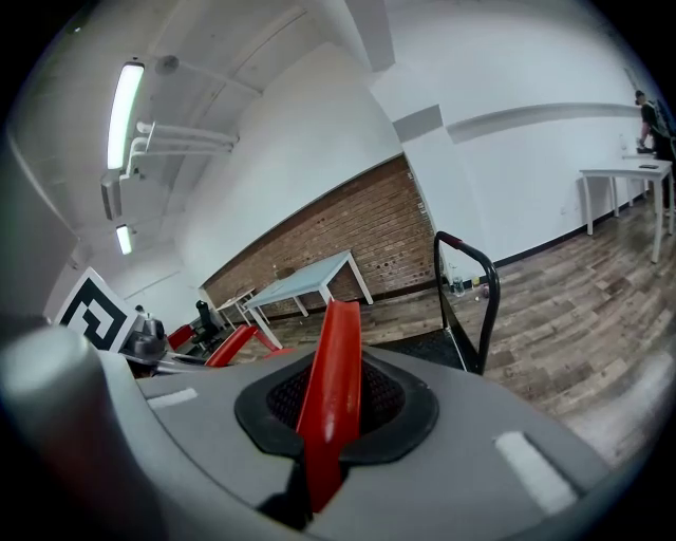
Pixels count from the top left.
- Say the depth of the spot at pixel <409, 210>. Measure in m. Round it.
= 1.5
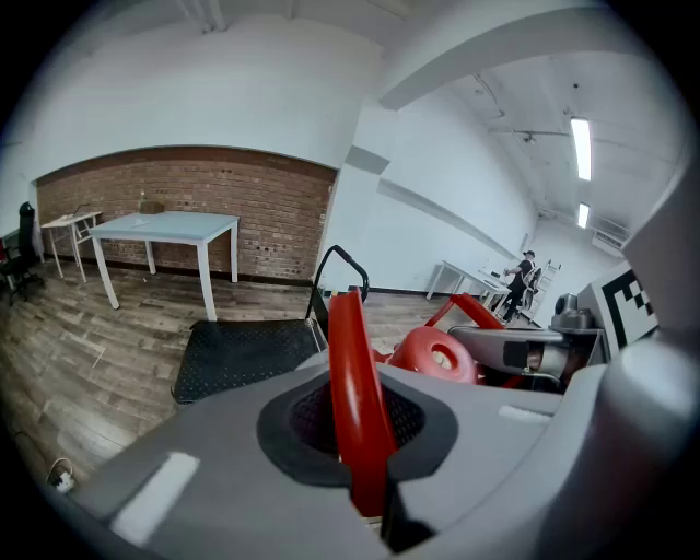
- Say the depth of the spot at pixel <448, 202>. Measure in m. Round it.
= 2.0
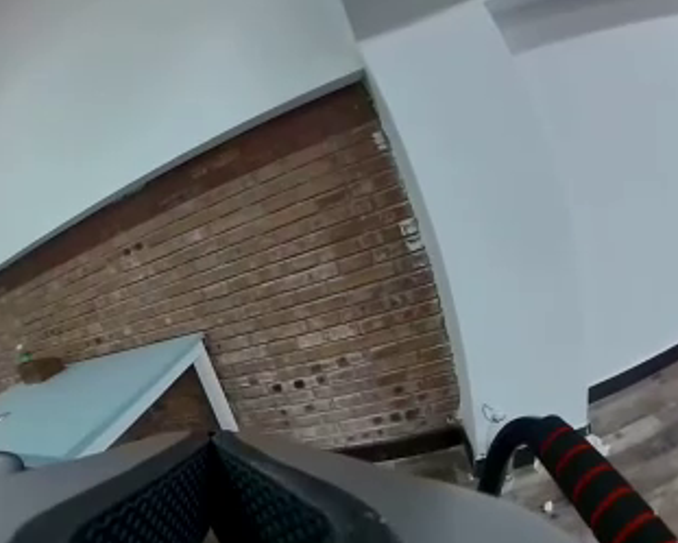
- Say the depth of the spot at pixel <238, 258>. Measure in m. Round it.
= 1.2
